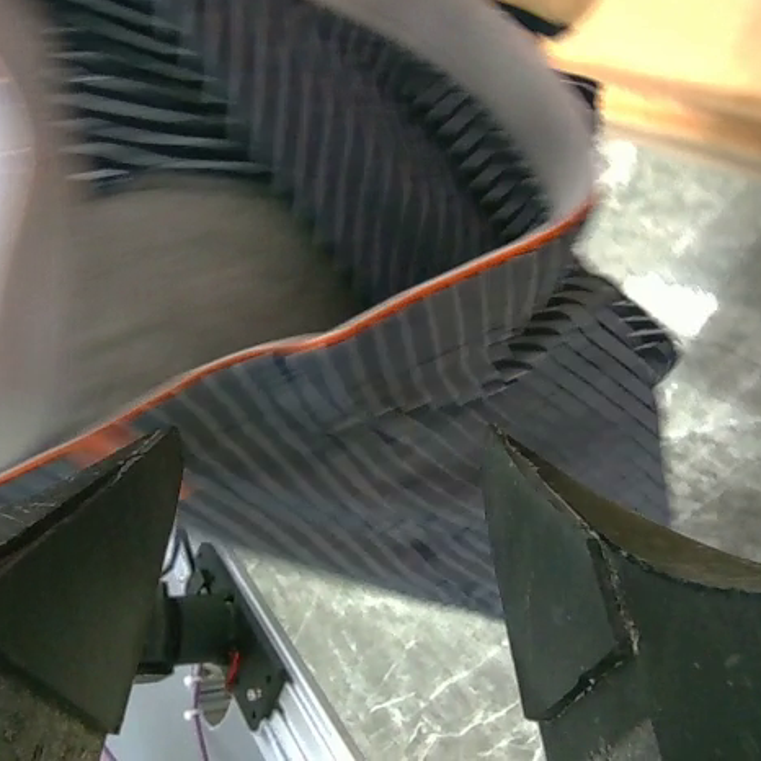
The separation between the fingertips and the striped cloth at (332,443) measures 0.8 centimeters.
